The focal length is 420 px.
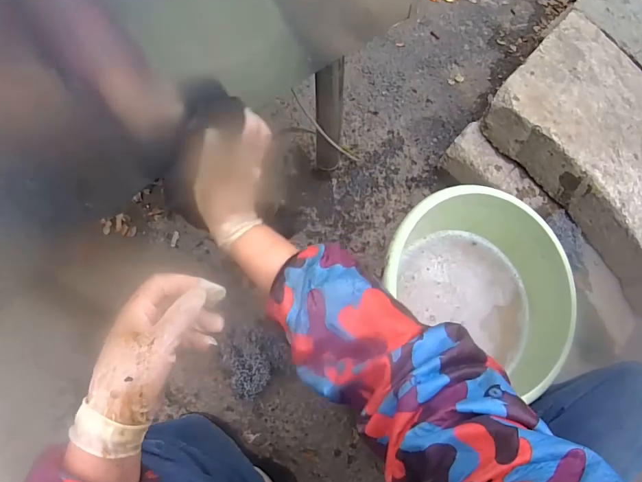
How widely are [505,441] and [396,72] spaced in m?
1.037

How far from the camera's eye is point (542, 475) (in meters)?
0.185

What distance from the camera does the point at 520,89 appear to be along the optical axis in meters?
0.757

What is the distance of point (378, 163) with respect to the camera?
0.960 metres

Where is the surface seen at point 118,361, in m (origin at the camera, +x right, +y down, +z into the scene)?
(-0.136, 0.084, 0.255)

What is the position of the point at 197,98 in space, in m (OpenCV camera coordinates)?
(-0.129, -0.158, 0.428)

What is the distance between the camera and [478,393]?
27.4cm

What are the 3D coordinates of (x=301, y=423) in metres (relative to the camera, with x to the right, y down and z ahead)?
(-0.024, 0.350, 0.758)

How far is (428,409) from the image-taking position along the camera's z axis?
0.289 metres

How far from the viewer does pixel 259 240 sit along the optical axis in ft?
1.329

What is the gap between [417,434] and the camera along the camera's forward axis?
26.3 centimetres

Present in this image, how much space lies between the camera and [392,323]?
0.350m

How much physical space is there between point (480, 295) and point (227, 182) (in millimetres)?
486

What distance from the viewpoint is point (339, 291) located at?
375 mm

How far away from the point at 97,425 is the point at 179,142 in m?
0.307
